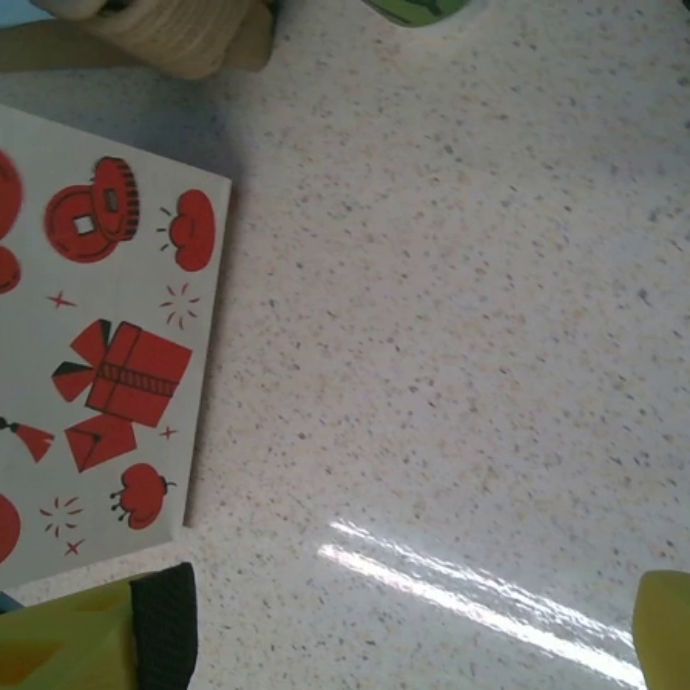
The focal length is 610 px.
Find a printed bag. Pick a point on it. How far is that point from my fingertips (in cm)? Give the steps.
Where the fingertips would meet: pixel (409, 601), depth ≈ 9.3 cm
Printed bag: pixel (43, 309), depth ≈ 26.7 cm
Forward = object depth − fingertip depth = 26.7 − 9.3 = 17.4 cm
Right of the fingertips ≈ -16.0 cm
Down from the fingertips ≈ -6.4 cm
Straight-line distance = √(forward² + right² + down²) = √(17.4² + (-16.0)² + (-6.4)²) = 24.5 cm
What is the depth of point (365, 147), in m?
0.30
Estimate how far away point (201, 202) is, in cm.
31.9
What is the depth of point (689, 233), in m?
0.23
